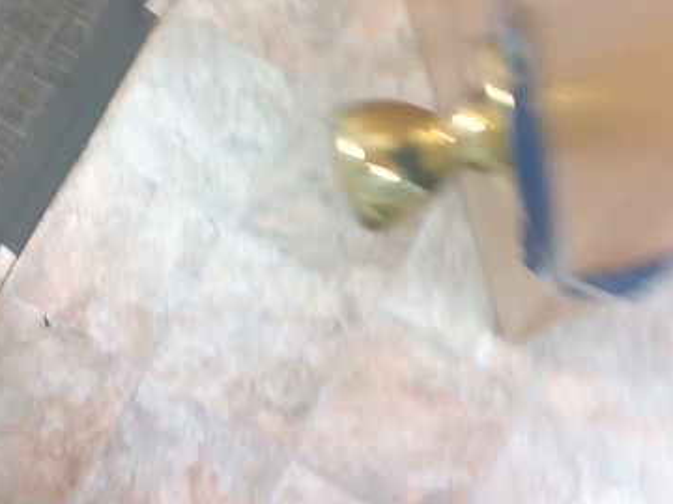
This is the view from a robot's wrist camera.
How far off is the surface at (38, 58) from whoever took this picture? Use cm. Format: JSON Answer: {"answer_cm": 133.5}
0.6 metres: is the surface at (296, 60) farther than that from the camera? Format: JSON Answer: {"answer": true}
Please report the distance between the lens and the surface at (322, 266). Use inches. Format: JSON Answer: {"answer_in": 50.6}
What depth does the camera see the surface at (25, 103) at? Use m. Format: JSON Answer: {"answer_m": 1.333}
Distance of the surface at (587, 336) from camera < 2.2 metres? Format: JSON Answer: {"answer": true}
